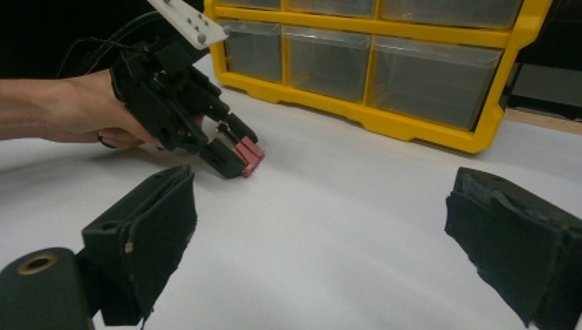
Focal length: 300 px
Input: What's the 3D distance the cabinet @ (x=385, y=70) to point (x=349, y=183)?
Output: My estimate is 13.8cm.
Input: What's the 3D distance point (x=257, y=190) to the clip @ (x=250, y=154)?
Output: My estimate is 4.4cm.
Input: What's the 3D distance point (x=54, y=150) to point (x=353, y=180)?
Output: My estimate is 34.0cm.
Input: What's the 3D distance point (x=280, y=184) to point (x=14, y=237)?
Output: My estimate is 21.8cm.
